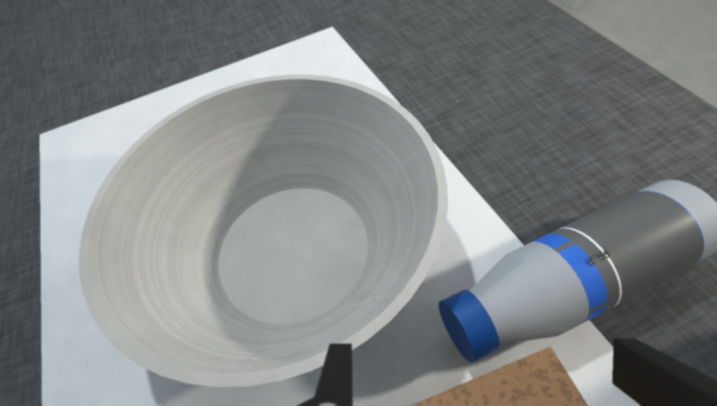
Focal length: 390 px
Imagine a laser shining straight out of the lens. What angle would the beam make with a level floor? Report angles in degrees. 55°
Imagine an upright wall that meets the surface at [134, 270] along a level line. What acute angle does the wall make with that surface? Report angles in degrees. 31°
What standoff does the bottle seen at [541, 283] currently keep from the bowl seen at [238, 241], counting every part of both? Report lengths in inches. 1 inch
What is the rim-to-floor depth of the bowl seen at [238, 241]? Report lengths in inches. 2 inches
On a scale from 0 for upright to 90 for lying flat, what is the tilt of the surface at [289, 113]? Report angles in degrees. 30°
